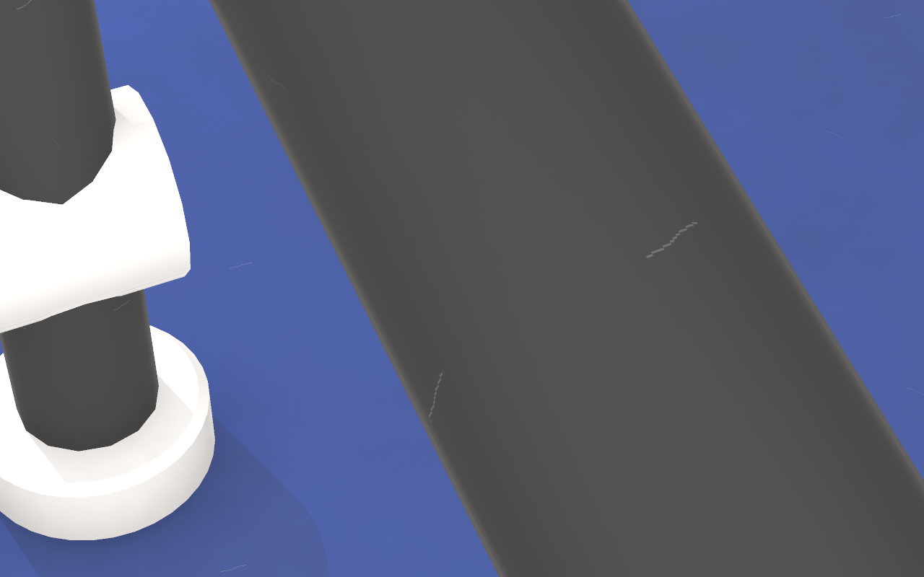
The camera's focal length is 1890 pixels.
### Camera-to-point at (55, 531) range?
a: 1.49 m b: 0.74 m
b

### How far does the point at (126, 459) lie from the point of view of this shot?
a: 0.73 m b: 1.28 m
a

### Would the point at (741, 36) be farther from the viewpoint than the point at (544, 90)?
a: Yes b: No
a

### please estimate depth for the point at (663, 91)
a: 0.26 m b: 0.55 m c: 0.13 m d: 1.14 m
a

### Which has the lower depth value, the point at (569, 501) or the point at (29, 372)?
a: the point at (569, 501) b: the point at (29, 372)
a

